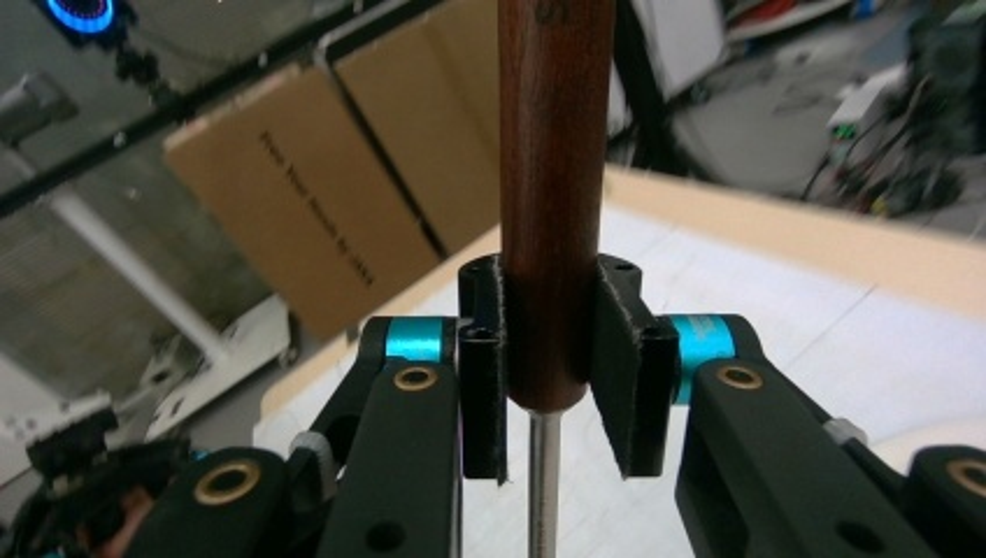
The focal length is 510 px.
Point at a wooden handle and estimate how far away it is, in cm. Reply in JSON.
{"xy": [556, 31], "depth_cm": 7.5}
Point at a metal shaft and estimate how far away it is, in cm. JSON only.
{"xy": [545, 421], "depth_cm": 10.5}
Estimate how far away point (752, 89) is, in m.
2.211
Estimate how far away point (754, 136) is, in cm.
191.0
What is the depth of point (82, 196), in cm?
228.8
